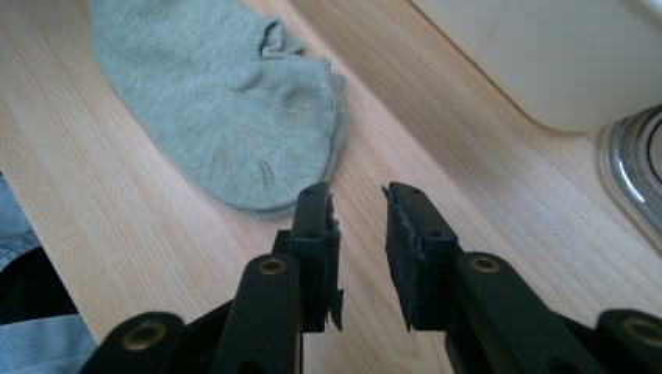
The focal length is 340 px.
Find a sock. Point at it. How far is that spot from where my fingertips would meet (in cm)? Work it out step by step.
Where the fingertips would meet: at (357, 206), depth ≈ 11.2 cm
Sock: at (233, 102), depth ≈ 16.6 cm
Forward = object depth - fingertip depth = 16.6 - 11.2 = 5.4 cm
Right of the fingertips ≈ -5.6 cm
Down from the fingertips ≈ -4.8 cm
Distance = √(forward² + right² + down²) = √(5.4² + (-5.6)² + (-4.8)²) = 9.1 cm
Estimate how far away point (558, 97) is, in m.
0.12
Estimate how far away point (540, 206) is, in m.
0.14
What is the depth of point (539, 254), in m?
0.14
